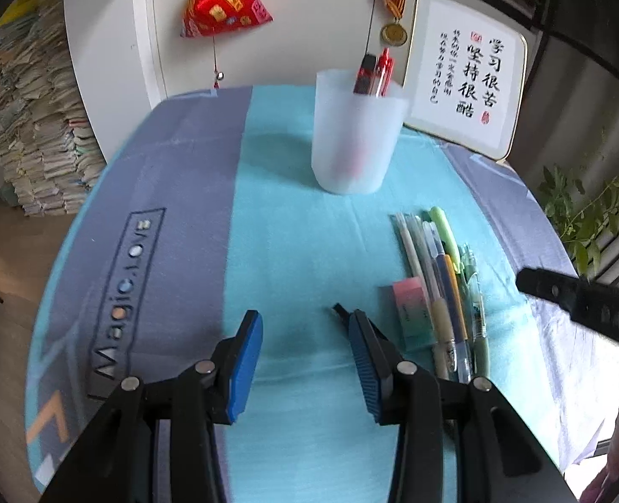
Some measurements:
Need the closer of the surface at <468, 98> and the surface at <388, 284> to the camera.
Should be the surface at <388, 284>.
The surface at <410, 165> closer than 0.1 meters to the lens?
Nope
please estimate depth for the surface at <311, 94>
Around 0.359 meters.
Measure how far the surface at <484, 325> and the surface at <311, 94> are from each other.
Looks like 0.388 meters.
